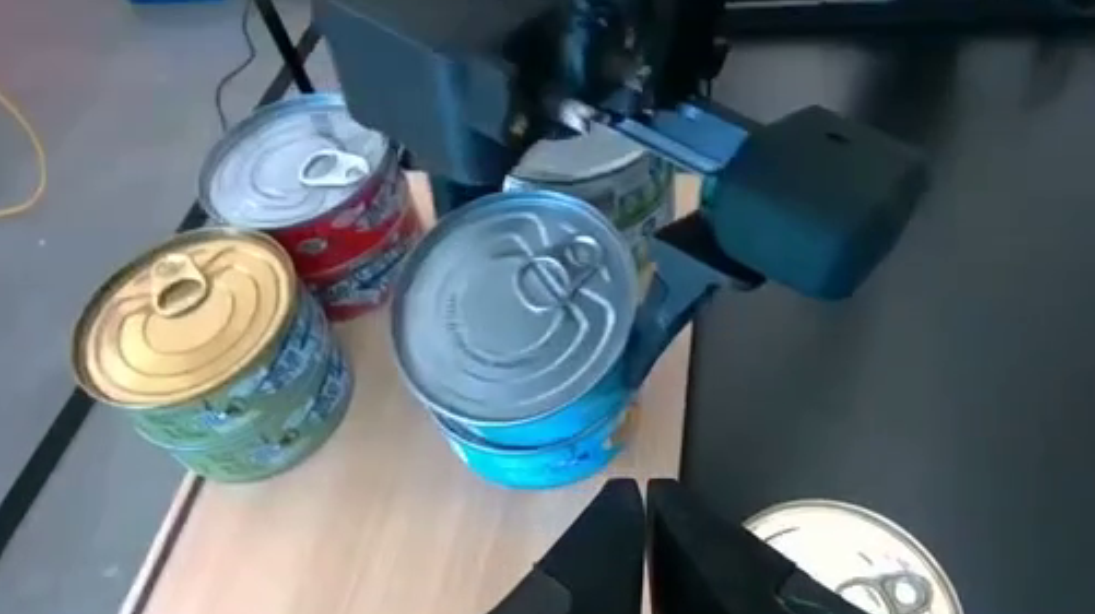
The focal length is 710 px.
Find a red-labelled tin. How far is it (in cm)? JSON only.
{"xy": [302, 180], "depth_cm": 30.7}
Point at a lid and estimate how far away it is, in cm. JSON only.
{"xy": [516, 280], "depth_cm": 24.3}
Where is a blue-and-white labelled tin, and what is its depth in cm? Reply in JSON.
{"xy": [516, 466], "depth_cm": 25.9}
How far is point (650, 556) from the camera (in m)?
0.09
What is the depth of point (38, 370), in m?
1.57
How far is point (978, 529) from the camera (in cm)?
28.7
